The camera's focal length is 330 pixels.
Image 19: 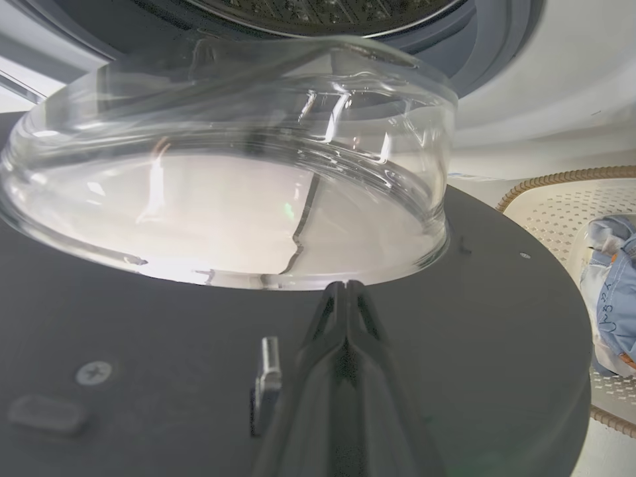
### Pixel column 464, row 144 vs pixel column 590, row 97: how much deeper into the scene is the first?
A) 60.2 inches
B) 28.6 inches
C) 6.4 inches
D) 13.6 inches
C

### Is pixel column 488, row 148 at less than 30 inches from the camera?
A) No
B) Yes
B

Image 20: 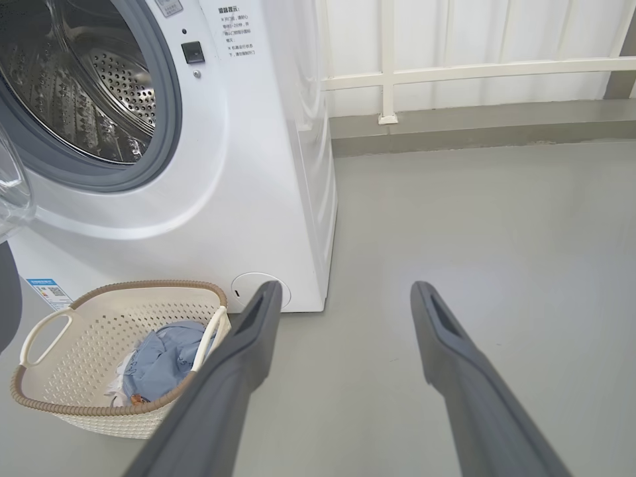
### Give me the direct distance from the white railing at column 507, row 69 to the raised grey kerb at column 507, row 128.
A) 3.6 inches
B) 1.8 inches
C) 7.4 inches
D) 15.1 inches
C

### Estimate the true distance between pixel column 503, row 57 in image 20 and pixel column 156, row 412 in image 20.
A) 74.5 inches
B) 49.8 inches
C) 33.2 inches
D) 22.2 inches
B

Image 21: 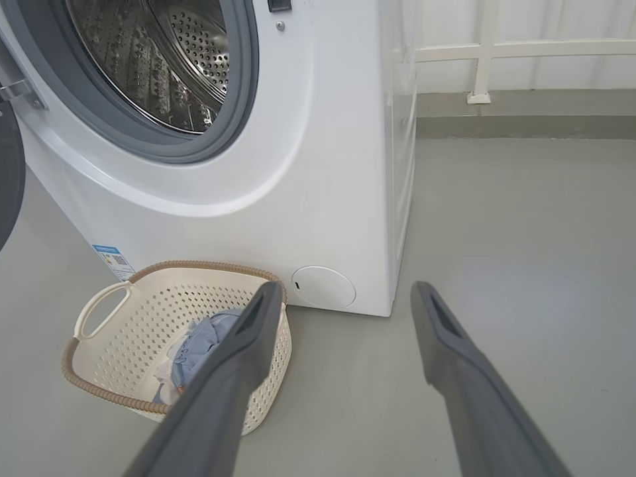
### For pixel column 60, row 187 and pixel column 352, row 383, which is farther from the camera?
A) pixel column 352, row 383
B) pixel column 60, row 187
B

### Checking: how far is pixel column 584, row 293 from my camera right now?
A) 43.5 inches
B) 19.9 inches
B

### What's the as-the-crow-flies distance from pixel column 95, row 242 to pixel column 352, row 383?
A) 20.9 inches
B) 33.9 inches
A

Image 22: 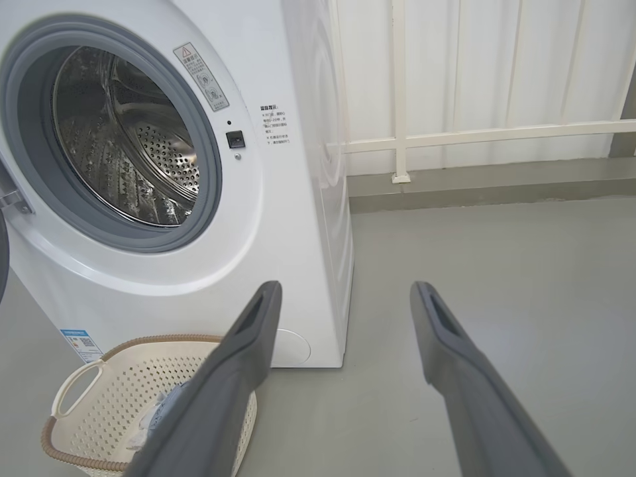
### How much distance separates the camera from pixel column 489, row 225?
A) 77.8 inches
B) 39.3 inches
B

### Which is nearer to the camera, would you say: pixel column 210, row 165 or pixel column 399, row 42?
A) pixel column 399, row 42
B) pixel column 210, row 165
B

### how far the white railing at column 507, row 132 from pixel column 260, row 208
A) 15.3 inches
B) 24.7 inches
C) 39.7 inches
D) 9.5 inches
C

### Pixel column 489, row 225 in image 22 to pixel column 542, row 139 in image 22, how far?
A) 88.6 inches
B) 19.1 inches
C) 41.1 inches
B

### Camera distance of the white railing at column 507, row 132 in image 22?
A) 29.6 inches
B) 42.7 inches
B

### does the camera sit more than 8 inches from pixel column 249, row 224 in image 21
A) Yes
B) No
A

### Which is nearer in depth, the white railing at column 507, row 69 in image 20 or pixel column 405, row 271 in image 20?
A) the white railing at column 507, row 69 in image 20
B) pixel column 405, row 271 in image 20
B

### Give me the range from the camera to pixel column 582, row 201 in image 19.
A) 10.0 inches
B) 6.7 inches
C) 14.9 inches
C

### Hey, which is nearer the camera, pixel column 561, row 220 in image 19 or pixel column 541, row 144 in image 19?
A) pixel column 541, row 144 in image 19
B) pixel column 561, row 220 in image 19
A

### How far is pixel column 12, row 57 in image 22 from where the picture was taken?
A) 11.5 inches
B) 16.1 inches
B

